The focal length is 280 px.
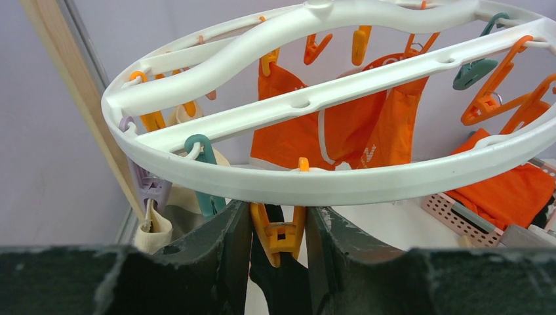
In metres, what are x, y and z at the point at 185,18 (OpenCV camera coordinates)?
(-0.172, -0.248, 0.501)

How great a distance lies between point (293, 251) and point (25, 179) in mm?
462

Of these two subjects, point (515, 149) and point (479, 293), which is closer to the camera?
point (479, 293)

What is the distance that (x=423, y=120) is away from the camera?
0.688 metres

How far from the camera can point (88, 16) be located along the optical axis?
1.606 feet

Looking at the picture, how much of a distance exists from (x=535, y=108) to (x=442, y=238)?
51.8 cm

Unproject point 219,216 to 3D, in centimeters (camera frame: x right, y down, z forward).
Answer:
(-2.3, 2.1, 10.2)

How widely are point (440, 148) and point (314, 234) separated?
0.772 m

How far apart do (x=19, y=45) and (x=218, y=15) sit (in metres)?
0.291

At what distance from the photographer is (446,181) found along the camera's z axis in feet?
0.359

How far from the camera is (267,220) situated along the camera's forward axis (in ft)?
0.436

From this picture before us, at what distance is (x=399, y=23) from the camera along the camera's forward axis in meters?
0.231

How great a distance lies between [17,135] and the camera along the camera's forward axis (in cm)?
39.2

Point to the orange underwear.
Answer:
(295, 131)

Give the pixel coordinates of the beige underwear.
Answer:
[154,233]

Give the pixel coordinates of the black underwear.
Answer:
(282,282)

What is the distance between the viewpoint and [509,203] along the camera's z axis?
22.90 inches

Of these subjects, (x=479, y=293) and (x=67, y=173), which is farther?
(x=67, y=173)

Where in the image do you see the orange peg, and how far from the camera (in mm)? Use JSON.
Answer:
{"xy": [280, 236], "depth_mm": 137}

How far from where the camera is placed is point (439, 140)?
0.735m

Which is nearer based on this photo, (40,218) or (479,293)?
(479,293)
